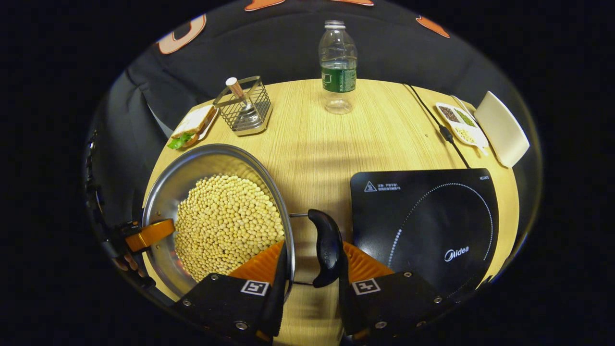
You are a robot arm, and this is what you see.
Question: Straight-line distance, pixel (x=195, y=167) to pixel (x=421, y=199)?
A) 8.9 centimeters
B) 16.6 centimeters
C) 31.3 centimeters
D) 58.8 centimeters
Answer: C

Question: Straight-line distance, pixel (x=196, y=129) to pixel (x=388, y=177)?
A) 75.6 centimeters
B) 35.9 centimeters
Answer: B

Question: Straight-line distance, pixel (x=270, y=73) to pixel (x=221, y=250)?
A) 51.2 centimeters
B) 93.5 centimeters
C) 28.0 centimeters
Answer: A

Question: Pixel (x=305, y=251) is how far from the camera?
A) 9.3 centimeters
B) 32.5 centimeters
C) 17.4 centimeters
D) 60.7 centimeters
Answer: C

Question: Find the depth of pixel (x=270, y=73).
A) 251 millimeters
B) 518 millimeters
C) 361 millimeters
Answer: C

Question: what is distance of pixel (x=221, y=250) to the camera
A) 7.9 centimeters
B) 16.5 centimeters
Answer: B

